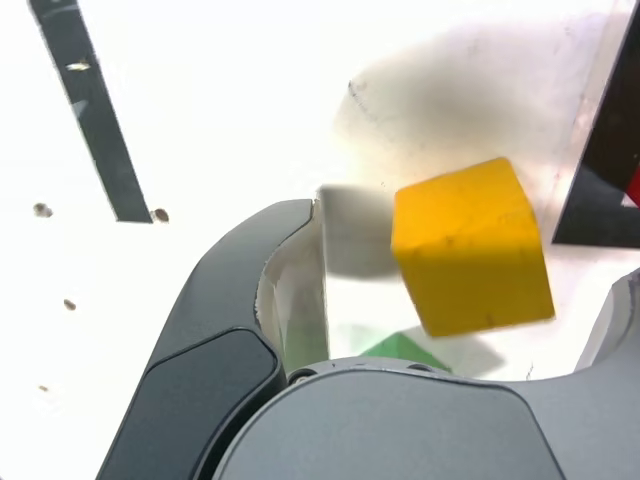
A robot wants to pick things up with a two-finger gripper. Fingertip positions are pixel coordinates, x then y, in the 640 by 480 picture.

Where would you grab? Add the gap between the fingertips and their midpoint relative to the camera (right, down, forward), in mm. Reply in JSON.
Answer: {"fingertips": [[379, 252], [562, 209]], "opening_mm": 62, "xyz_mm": [51, -3, 136]}

